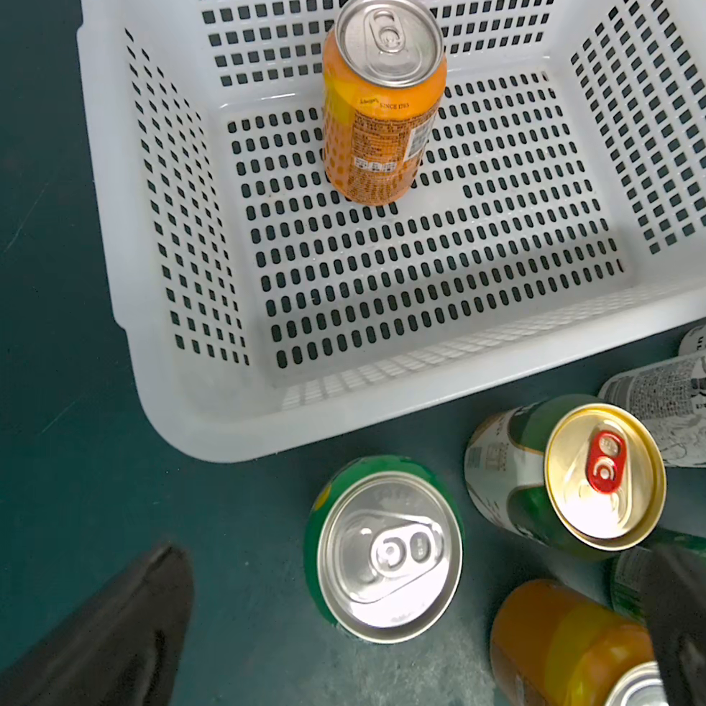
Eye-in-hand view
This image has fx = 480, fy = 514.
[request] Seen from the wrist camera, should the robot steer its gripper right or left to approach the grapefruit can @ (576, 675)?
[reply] right
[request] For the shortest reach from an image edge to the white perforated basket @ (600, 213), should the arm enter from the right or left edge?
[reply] right
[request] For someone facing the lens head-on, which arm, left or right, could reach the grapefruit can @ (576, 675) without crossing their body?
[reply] left
